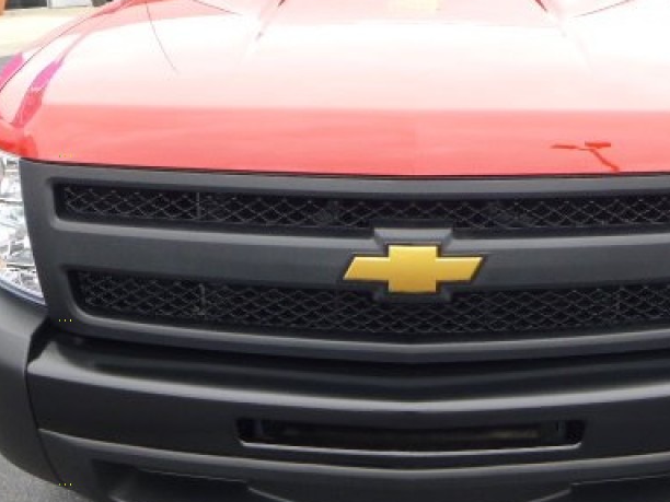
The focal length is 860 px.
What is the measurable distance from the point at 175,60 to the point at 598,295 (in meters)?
1.00

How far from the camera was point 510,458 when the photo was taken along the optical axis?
5.44 ft

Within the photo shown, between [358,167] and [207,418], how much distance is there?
561 millimetres

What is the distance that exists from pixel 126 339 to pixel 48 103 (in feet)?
1.63

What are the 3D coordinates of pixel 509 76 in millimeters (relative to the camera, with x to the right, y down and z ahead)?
(349, -350, 1674)

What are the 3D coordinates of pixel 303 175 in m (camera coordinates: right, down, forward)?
(-0.06, -0.14, 1.57)

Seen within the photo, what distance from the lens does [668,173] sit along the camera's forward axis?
1545 mm

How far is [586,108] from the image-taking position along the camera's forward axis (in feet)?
5.14

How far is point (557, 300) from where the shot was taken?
65.7 inches

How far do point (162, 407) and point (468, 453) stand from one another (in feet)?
1.94

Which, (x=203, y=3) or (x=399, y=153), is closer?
(x=399, y=153)

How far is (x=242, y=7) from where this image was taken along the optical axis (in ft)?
7.41

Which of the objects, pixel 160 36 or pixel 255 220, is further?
pixel 160 36

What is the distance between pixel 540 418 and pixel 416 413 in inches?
9.2

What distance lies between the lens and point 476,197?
155 centimetres

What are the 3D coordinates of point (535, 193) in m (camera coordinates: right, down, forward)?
(0.37, -0.11, 1.55)

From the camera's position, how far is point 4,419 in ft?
6.05

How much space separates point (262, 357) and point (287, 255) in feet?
0.83

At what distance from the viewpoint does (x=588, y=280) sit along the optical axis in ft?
5.24

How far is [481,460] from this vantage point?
1.66 meters

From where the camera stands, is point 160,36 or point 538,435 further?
point 160,36
